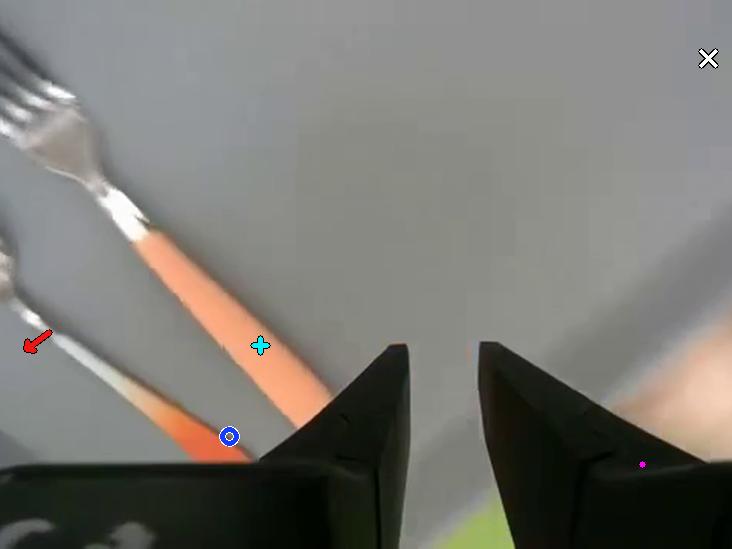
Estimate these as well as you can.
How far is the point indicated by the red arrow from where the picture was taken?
Approximately 20.1 cm.

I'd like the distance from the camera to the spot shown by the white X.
Roughly 21.0 cm.

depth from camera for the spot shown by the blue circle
That's 22.4 cm.

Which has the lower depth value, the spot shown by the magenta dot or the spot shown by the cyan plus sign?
Should be the spot shown by the magenta dot.

